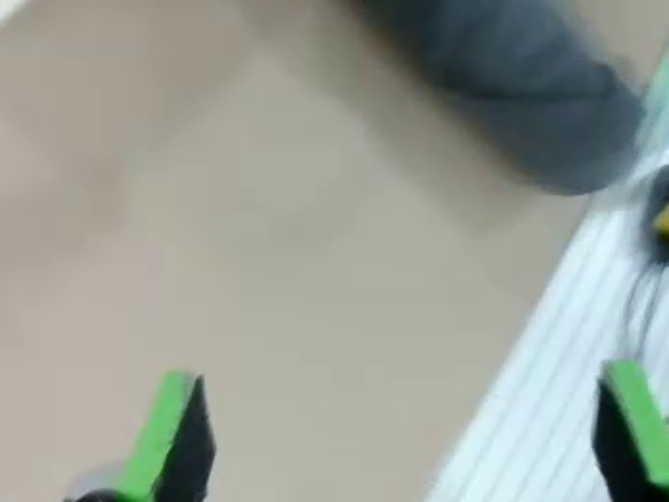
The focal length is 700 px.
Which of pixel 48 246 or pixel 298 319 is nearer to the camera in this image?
pixel 48 246

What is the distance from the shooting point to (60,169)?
0.939 feet

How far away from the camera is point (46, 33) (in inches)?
11.18

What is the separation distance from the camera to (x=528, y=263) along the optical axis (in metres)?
0.406

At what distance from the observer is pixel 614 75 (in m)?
0.350

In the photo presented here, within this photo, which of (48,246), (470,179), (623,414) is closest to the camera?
(623,414)

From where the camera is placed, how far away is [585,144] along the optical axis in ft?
1.125

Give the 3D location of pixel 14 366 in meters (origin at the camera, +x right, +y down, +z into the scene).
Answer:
(-0.136, 0.051, 0.273)

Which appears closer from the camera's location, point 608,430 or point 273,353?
point 608,430

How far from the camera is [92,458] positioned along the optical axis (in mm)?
286

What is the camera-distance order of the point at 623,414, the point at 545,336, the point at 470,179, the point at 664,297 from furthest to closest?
the point at 664,297
the point at 545,336
the point at 470,179
the point at 623,414

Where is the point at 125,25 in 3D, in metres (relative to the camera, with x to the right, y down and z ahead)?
(-0.098, -0.102, 0.301)

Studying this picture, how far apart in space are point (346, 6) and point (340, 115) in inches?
2.39

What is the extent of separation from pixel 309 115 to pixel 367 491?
0.195 metres

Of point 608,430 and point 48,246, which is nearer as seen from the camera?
point 608,430

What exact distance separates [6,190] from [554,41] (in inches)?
10.75

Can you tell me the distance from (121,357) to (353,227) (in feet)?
0.433

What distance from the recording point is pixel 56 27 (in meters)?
0.286

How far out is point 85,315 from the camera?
0.289m

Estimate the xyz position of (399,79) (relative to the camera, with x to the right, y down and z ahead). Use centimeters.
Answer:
(3.5, -9.3, 36.9)

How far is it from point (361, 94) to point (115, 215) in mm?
142

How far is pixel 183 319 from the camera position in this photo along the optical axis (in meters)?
0.310

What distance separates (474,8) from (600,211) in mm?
393
